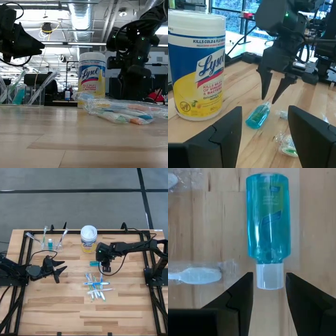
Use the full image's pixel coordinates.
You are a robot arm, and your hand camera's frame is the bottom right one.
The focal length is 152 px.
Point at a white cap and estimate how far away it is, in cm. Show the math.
Location: (269, 277)
Edges: (269, 264), (269, 289)
Span in pixels = 289 − 264 = 25 px
True span ≈ 2.1 cm
Distance = focal length × true span ÷ span in pixels = 152 × 2.1 ÷ 25 = 12.8 cm
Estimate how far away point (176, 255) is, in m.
0.134
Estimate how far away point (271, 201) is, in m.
0.115
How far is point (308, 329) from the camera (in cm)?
6.9
